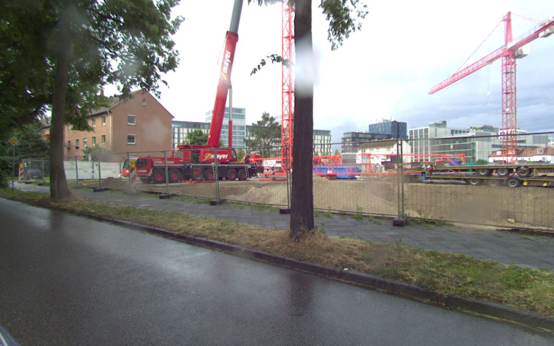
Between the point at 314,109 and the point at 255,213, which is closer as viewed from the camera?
the point at 314,109

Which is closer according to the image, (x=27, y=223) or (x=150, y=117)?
(x=27, y=223)

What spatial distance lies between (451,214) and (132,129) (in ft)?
141

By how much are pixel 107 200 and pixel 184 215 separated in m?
6.78

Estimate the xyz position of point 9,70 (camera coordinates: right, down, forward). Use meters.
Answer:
(-15.34, -5.75, 20.40)

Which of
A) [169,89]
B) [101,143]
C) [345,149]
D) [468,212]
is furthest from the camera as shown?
[101,143]

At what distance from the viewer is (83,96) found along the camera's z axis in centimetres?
2670

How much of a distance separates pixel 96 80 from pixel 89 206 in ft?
26.3

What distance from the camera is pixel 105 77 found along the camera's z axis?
1714 cm

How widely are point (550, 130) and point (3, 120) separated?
2580 cm

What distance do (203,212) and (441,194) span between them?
25.2 meters

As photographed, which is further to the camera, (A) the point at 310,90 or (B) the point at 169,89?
(B) the point at 169,89

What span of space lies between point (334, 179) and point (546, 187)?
22.1 m

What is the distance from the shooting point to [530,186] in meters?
29.0

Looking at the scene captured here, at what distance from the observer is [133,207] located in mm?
12196

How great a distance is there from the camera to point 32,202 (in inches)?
583

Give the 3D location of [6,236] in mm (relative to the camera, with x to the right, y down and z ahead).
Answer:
(-5651, 1289, 7571)

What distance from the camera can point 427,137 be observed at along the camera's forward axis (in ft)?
26.1

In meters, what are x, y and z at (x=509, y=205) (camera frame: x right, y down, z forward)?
(17.39, 2.37, 26.52)

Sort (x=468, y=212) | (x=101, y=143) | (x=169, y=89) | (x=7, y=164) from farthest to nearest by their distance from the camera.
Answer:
(x=101, y=143) > (x=7, y=164) > (x=468, y=212) > (x=169, y=89)

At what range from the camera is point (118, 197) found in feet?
54.2

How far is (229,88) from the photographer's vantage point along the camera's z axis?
41812mm

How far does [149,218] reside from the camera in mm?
9611
